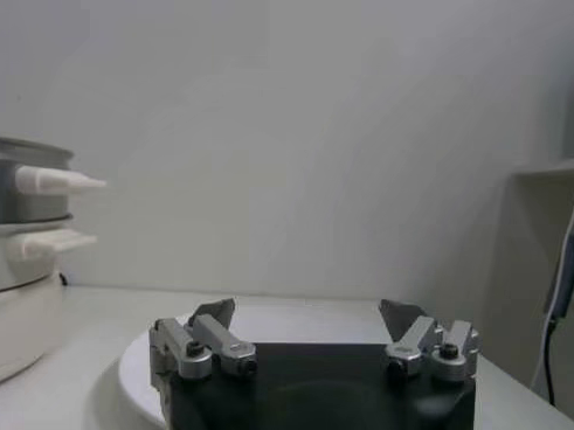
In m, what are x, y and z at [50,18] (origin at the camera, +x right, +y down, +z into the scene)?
(-0.409, -0.341, 0.663)

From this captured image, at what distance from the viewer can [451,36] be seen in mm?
715

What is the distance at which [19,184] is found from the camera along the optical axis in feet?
1.090

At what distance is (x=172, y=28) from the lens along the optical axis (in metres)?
0.679

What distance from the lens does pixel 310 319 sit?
1.877 feet

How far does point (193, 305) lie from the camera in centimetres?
62.3

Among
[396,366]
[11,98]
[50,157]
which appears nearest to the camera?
[396,366]

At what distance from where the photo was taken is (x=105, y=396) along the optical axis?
34.0 cm

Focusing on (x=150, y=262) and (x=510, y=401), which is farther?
(x=150, y=262)

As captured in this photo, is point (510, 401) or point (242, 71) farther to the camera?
point (242, 71)

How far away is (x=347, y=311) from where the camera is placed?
0.650 meters

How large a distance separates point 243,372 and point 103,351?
361 millimetres

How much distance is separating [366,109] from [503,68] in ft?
0.924

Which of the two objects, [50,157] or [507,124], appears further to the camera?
[507,124]

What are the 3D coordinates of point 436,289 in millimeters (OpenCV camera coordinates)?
(294, 146, 746)

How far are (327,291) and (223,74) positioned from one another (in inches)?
17.45

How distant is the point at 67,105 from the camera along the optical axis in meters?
0.676

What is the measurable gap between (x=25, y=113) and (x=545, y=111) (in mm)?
970

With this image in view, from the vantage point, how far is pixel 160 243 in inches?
27.44

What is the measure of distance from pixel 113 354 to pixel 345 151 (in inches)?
19.68

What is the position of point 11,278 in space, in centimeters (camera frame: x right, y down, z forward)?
(-24.6, 5.7, 34.0)

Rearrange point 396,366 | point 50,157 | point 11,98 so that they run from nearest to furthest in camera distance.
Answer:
point 396,366
point 50,157
point 11,98

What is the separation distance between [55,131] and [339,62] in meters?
0.524
